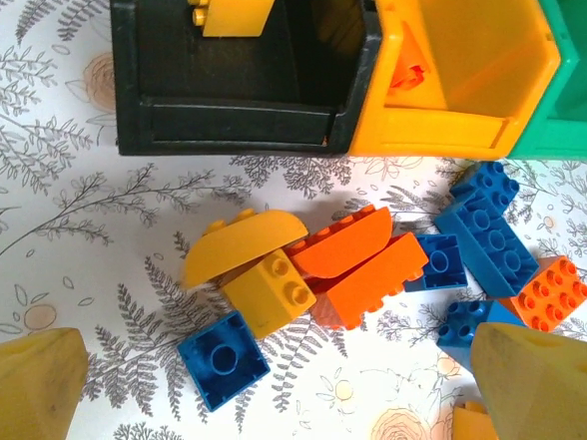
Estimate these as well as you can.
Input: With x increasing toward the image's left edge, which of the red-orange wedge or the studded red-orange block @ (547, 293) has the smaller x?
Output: the studded red-orange block
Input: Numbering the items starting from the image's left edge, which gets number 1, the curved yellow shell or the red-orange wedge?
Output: the curved yellow shell
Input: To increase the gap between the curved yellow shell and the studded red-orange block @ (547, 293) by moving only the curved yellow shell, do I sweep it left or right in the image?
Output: left
